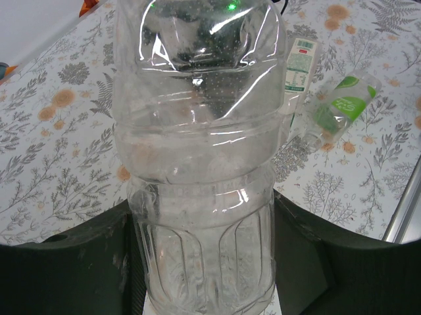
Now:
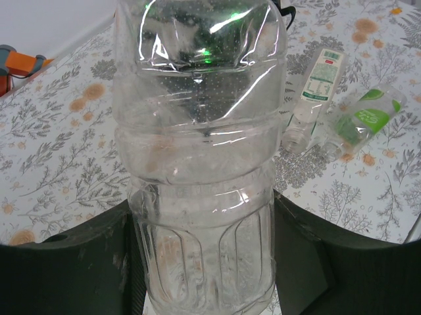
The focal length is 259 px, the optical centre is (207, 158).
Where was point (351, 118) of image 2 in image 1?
[329, 107]
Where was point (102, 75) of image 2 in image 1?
[71, 80]
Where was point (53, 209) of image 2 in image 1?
[29, 226]
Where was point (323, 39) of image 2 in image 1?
[296, 27]
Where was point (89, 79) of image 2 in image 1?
[57, 85]
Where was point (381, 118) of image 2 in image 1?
[357, 105]
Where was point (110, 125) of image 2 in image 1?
[84, 132]
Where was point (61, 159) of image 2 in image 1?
[34, 173]
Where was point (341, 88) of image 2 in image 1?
[317, 77]
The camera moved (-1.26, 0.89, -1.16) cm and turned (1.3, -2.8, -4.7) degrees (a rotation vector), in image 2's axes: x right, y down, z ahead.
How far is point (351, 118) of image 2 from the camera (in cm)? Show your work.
In image 1: (329, 107)
Lens distortion: small
Corrected for the turn = (329, 107) rotated by (-1.3, 2.8, 4.7) degrees = (348, 123)
Parallax in y = 123 - 118 = 5 px, too small to triangulate
Depth by eye ≈ 39.6 cm
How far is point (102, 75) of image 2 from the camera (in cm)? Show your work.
In image 1: (71, 80)
Lens distortion: small
Corrected for the turn = (71, 80) rotated by (-1.3, 2.8, 4.7) degrees = (94, 78)
Parallax in x = 94 - 102 = -8 px, too small to triangulate
Depth by eye ≈ 52.5 cm
